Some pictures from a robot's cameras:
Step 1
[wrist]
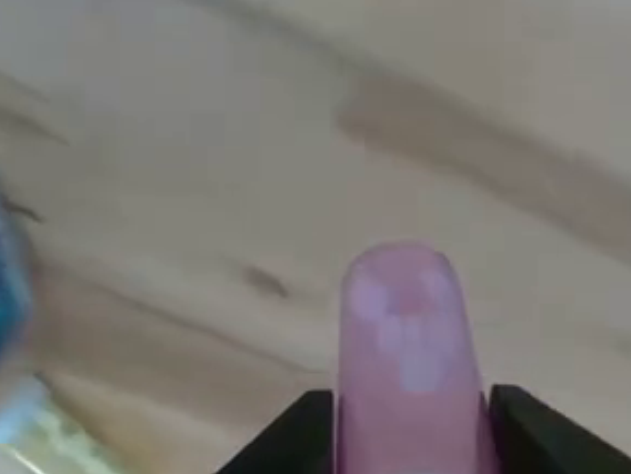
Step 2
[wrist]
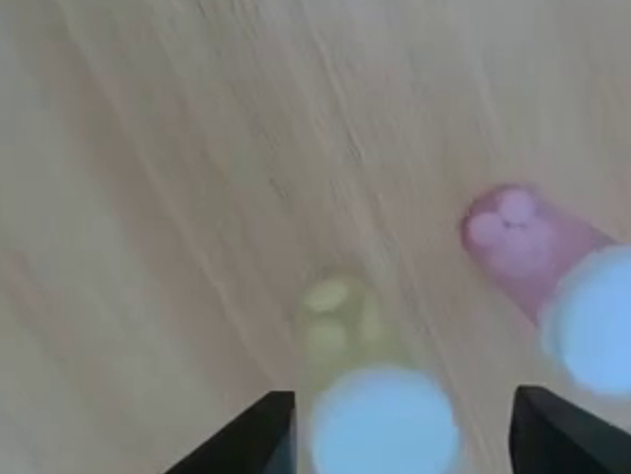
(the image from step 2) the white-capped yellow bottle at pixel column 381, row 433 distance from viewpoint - 12.0cm
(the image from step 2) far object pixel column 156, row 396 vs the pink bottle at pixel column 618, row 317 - pixel column 156, row 396
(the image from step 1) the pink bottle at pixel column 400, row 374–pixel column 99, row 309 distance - 15.4cm
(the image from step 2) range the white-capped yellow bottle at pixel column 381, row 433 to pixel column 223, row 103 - 8.2cm
